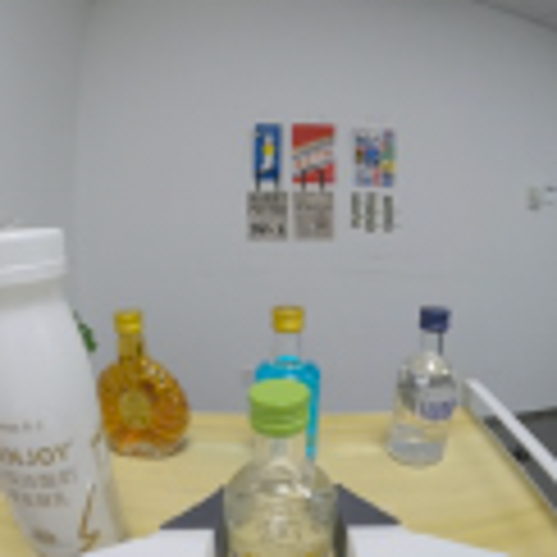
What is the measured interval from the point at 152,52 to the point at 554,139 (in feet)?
7.47

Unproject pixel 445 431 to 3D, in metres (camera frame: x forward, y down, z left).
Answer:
(0.214, 0.091, -0.102)

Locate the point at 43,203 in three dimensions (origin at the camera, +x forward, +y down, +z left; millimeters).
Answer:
(1580, -359, 1071)

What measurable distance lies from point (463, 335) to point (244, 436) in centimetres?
201.2

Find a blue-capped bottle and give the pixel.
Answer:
(289, 372)

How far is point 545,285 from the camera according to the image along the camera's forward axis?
1942mm

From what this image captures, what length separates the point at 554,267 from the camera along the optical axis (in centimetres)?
192.6

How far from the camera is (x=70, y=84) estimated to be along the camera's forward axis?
1.68m

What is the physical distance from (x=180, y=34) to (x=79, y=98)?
2.052ft

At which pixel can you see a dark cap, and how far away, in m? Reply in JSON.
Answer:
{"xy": [436, 321], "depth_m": 0.216}

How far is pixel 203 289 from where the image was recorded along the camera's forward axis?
6.365ft

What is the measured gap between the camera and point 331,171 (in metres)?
1.85

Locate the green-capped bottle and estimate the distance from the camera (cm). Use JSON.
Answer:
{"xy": [280, 522], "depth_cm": 11.1}

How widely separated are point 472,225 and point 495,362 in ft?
2.62

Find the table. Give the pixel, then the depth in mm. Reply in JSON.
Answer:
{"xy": [522, 504], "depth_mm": 168}

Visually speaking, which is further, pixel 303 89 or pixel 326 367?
pixel 326 367

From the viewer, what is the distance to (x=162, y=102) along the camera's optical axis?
179.3 cm

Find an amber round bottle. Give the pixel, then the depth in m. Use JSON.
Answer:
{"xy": [139, 399], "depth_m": 0.223}

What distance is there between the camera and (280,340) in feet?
0.72

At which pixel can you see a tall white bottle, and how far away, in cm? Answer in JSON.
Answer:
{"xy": [34, 390], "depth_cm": 10.7}

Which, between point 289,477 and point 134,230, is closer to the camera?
point 289,477

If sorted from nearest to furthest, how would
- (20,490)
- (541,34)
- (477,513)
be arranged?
1. (20,490)
2. (477,513)
3. (541,34)

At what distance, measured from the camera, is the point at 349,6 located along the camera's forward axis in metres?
1.71
